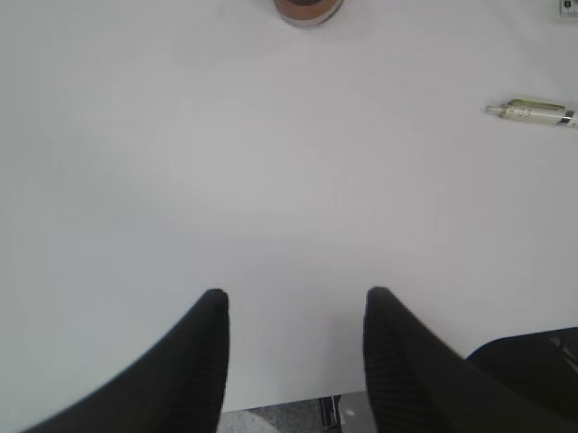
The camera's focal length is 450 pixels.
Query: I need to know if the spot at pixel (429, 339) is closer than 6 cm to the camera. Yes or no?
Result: No.
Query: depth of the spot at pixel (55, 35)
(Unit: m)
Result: About 0.356 m.
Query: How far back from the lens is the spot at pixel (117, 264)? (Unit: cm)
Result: About 35.4 cm.
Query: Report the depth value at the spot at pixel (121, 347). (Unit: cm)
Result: About 35.3 cm.
